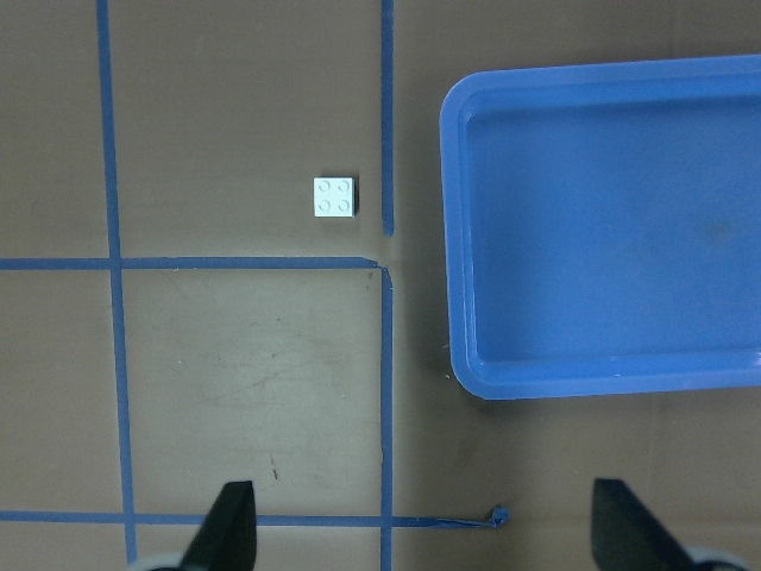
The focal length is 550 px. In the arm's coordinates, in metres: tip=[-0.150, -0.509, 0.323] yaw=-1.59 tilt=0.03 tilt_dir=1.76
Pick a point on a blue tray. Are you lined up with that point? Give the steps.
Blue tray: pixel (603, 183)
Going straight down, the gripper lands at: (407, 311)
Gap right in the picture ≈ 0.166 m
Gap up in the picture ≈ 0.109 m
Picture right, in the arm's axes = (cos(yaw), sin(yaw)) = (cos(-1.59), sin(-1.59)) = (-0.019, -1.000)
Picture up, in the arm's axes = (-sin(yaw), cos(yaw)) = (1.000, -0.019)
Move = gap right · picture right + gap up · picture up = 0.166 · (-0.019, -1.000) + 0.109 · (1.000, -0.019) = (0.106, -0.168) m
Goal = tip + move = (-0.150, -0.509) + (0.106, -0.168) = (-0.044, -0.677) m
Distance to move = √(0.106² + (-0.168)²) = 0.199 m
Lined up (within 0.02 m)? 0.199 ≥ 0.02, so no
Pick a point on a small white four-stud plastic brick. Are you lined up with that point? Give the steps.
Small white four-stud plastic brick: pixel (334, 193)
Going straight down, the gripper lands at: (407, 311)
Gap right in the picture ≈ -0.062 m
Gap up in the picture ≈ 0.103 m
Picture right, in the arm's axes = (cos(yaw), sin(yaw)) = (cos(-1.59), sin(-1.59)) = (-0.019, -1.000)
Picture up, in the arm's axes = (-sin(yaw), cos(yaw)) = (1.000, -0.019)
Move = gap right · picture right + gap up · picture up = -0.062 · (-0.019, -1.000) + 0.103 · (1.000, -0.019) = (0.104, 0.060) m
Goal = tip + move = (-0.150, -0.509) + (0.104, 0.060) = (-0.046, -0.449) m
Distance to move = √(0.104² + 0.060²) = 0.120 m
Lined up (within 0.02 m)? 0.120 ≥ 0.02, so no
